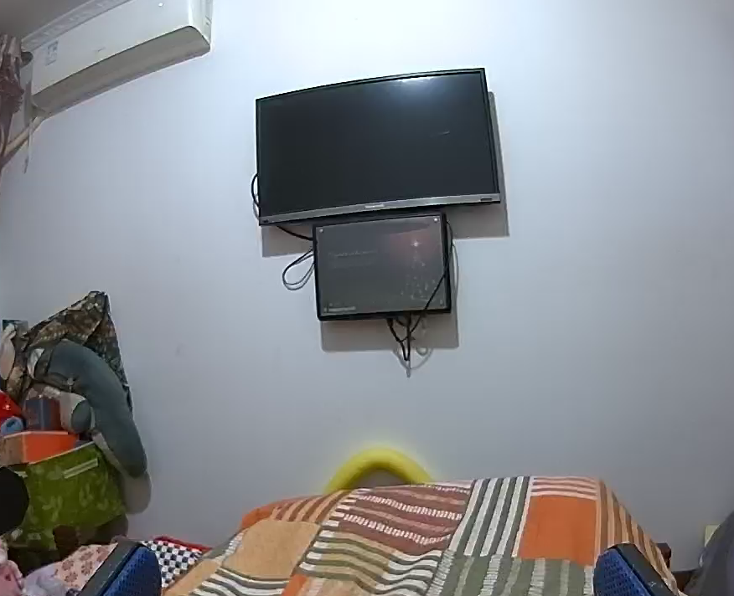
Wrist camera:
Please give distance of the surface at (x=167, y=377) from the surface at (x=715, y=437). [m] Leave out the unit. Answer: 1.85
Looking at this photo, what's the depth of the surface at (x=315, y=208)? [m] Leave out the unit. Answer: 1.55
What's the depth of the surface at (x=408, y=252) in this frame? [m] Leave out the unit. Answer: 1.48
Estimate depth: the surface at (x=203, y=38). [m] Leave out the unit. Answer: 1.69
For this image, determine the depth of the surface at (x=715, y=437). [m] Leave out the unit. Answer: 1.33
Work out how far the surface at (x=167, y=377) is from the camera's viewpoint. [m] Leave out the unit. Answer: 1.71
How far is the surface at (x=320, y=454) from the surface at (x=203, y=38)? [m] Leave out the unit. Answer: 1.55
